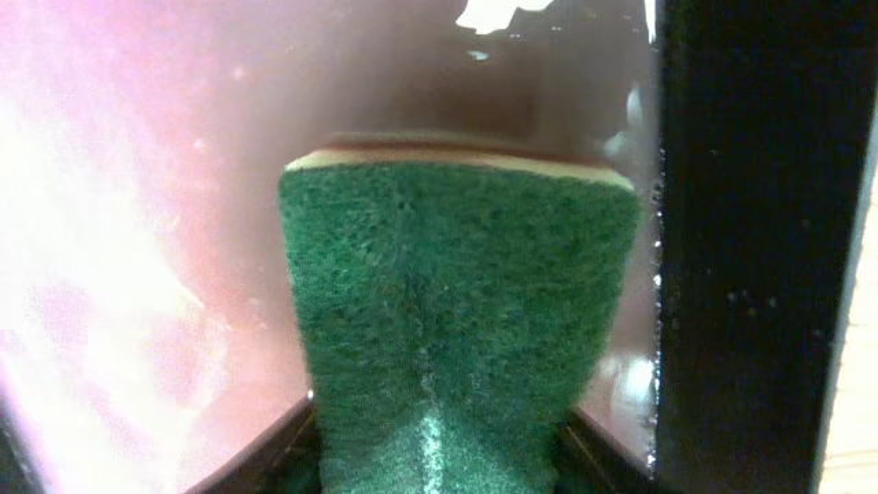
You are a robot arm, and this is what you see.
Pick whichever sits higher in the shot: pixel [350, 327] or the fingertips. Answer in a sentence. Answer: In the shot, pixel [350, 327] appears higher than the fingertips.
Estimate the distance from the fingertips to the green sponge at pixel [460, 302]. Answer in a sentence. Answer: The gap between the jaw tips and the green sponge at pixel [460, 302] is about 0.035 m.
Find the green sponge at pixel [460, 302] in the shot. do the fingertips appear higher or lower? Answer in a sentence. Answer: In the shot, the fingertips appear lower than the green sponge at pixel [460, 302].
